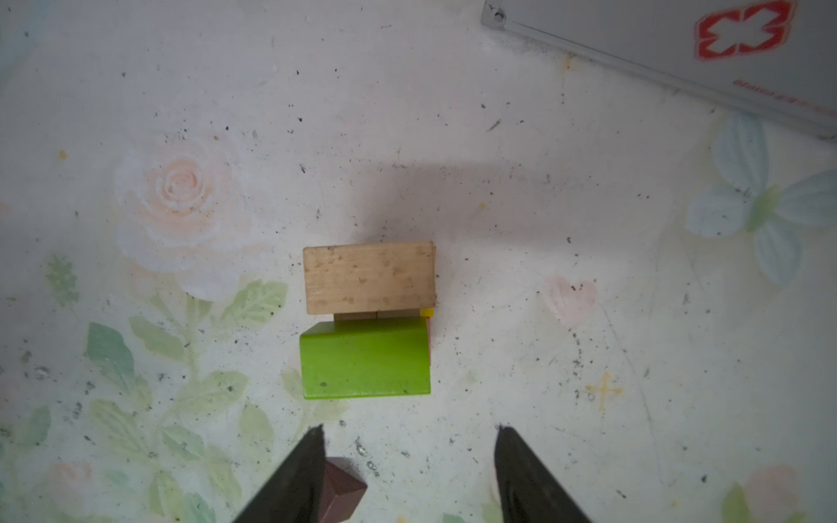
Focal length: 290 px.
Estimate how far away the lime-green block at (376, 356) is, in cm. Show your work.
Actual size ≈ 5.9 cm
Opposite edges: (301, 361), (429, 354)
Size in pixels = √((429 - 301)² + (361 - 354)²) = 128 px
Depth = focal length × actual size / size in pixels = 290 × 5.9 / 128 = 13.4 cm
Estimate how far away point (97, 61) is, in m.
0.202
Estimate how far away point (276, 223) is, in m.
0.206
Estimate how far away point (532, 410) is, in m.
0.211
